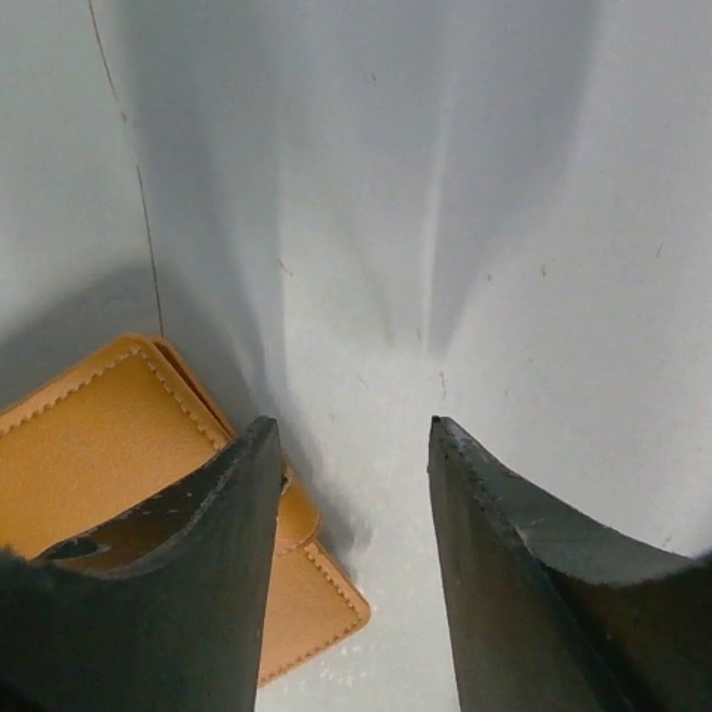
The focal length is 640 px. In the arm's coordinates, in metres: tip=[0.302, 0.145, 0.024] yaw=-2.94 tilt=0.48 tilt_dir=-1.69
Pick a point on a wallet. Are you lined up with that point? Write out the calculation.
Wallet: at (107, 436)
Going straight down, the gripper lands at: (345, 408)
Gap right in the image ≈ -0.054 m
Gap up in the image ≈ 0.005 m (as if seen from straight overhead; perspective puts the point's pixel below the landing spot)
Image right, in the arm's axes = (cos(yaw), sin(yaw)) = (cos(-2.94), sin(-2.94)) = (-0.980, -0.200)
Image up, in the arm's axes = (-sin(yaw), cos(yaw)) = (0.200, -0.980)
Move = gap right × image right + gap up × image up = -0.054 × (-0.980, -0.200) + 0.005 × (0.200, -0.980) = (0.054, 0.006) m
Goal = tip + move = (0.302, 0.145) + (0.054, 0.006) = (0.356, 0.151) m
Distance to move = √(0.054² + 0.006²) = 0.054 m
Lined up (within 0.02 m)? 0.054 ≥ 0.02, so no
